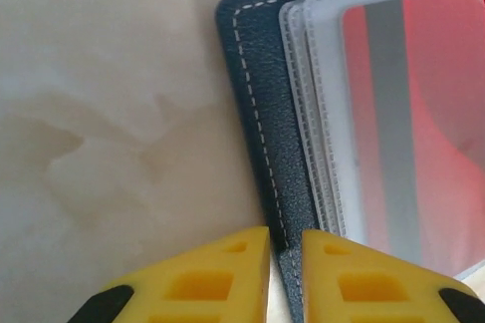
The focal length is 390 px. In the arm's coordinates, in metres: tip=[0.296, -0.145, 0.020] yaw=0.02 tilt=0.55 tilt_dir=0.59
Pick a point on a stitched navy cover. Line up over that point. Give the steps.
Stitched navy cover: pixel (248, 13)
Going straight down, the gripper lands at: (280, 241)
Offset right in the picture ≈ -0.008 m
Offset up in the picture ≈ 0.055 m
Picture right, in the arm's axes = (cos(yaw), sin(yaw)) = (cos(0.02), sin(0.02)) = (1.000, 0.020)
Picture up, in the arm's axes = (-sin(yaw), cos(yaw)) = (-0.020, 1.000)
Move = offset right × picture right + offset up × picture up = -0.008 × (1.000, 0.020) + 0.055 × (-0.020, 1.000) = (-0.009, 0.055) m
Target = tip + move = (0.296, -0.145) + (-0.009, 0.055) = (0.287, -0.090) m
Distance to move = √((-0.009)² + 0.055²) = 0.056 m
Already lined up (within 0.02 m)? 0.056 ≥ 0.02, so no
